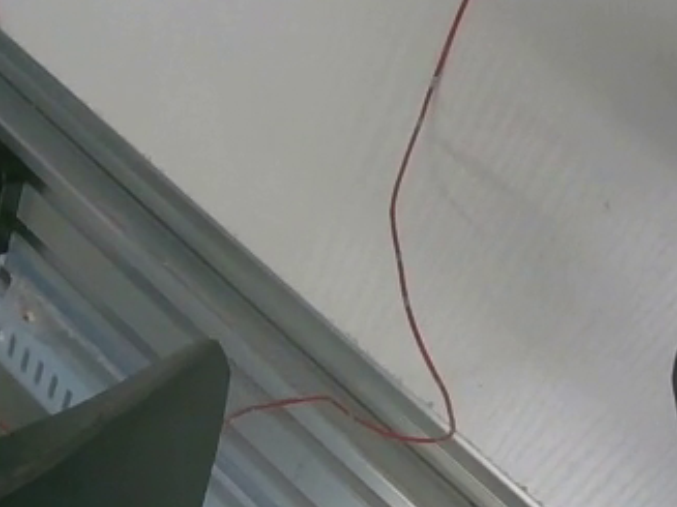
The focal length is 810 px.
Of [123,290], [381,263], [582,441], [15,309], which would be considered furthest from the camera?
[15,309]

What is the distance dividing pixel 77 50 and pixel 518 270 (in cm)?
20.7

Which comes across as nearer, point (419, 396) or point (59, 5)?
point (419, 396)

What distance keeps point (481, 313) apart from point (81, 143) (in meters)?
0.20

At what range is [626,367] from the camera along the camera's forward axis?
0.809ft

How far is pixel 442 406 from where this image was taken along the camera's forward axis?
292 mm

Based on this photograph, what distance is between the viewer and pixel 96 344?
0.40 metres

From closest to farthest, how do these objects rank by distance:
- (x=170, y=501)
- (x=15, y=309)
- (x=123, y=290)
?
1. (x=170, y=501)
2. (x=123, y=290)
3. (x=15, y=309)

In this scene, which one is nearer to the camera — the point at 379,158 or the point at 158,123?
the point at 379,158

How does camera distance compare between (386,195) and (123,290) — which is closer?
(386,195)

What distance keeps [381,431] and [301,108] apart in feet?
0.41

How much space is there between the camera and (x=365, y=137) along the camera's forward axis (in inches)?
11.01

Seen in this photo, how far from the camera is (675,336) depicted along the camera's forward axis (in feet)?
0.77

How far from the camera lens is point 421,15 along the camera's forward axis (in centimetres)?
25.5

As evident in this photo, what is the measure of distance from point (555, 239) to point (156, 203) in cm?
17.6

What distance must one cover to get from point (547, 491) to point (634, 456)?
0.04m

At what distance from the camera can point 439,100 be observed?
0.851 feet

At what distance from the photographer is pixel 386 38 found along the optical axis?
0.27 metres

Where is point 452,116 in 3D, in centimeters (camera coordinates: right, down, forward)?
(3.7, -4.4, 25.8)

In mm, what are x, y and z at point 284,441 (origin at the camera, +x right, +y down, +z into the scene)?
(-21, 78, 343)

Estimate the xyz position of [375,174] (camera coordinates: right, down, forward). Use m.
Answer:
(0.014, -0.028, 0.281)

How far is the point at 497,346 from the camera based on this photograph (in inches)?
10.70

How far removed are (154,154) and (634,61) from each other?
0.20 meters
